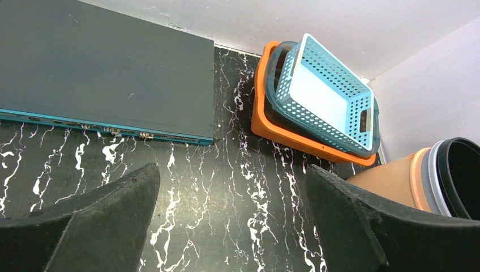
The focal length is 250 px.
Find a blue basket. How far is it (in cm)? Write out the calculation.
Pixel: (325, 98)
Edges: (284, 63), (374, 141)
Apparent size = √((374 − 284)² + (141 − 63)²) = 119 px
Actual size ≈ 31.9 cm
Depth = focal length × actual size ÷ apparent size = 250 × 31.9 ÷ 119 = 67.0 cm
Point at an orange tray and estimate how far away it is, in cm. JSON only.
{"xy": [265, 130], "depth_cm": 58.5}
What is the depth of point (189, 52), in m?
0.617
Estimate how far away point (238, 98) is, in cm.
68.9
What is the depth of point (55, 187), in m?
0.439
